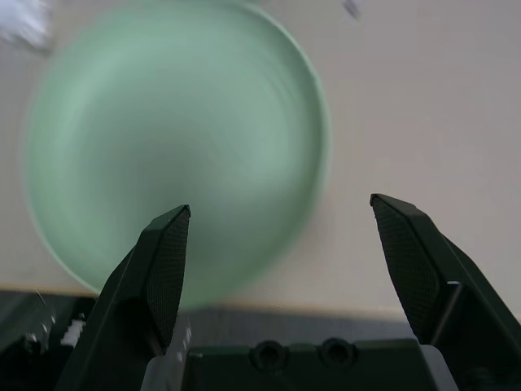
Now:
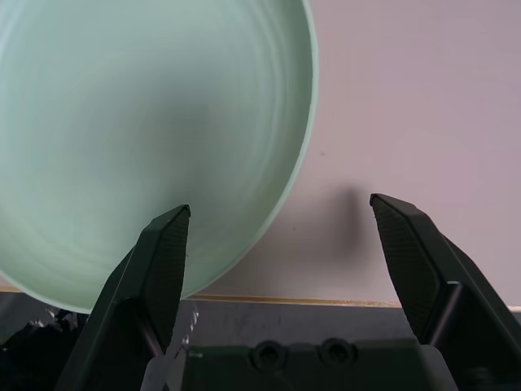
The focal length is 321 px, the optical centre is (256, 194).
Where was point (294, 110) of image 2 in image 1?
[306, 165]
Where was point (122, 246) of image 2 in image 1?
hidden
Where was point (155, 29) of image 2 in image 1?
[203, 96]
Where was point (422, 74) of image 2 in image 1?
[397, 147]
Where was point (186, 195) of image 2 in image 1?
[220, 222]
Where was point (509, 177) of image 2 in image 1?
[452, 222]
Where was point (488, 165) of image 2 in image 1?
[439, 213]
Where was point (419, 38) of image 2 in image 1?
[395, 123]
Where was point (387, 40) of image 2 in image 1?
[373, 122]
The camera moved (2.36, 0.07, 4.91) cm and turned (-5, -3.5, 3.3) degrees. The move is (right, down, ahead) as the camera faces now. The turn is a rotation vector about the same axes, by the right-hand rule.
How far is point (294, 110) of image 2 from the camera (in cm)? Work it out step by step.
Same point in image 1: (306, 165)
Lens distortion: small
Without the rotation = (306, 165) rotated by (5, 3.5, -3.3) degrees = (324, 132)
Parallax in x = 324 - 294 = 30 px
Pixels from centre = 324 - 256 = 68 px
Depth = (focal length · move right - pixels from centre · move ahead) / parallax = (321 · 2.36 - 68 · 4.91) / 30 = (757.56 - 333.88) / 30 = 423.68 / 30 = 14.1 cm
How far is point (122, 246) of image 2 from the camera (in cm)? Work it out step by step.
Same point in image 1: hidden, so can't triangulate
Depth by eye ≈ 16.4 cm
